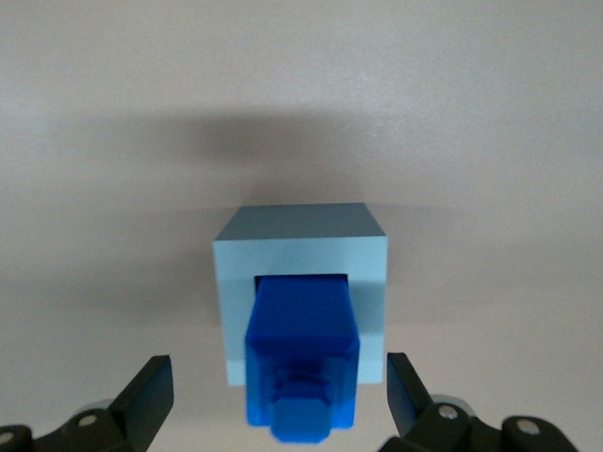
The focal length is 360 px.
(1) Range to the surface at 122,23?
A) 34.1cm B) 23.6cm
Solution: B) 23.6cm
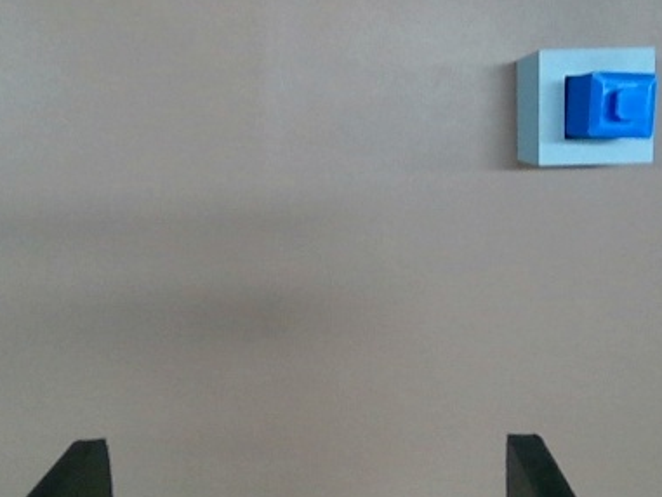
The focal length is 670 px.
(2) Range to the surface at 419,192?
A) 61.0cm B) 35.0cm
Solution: A) 61.0cm
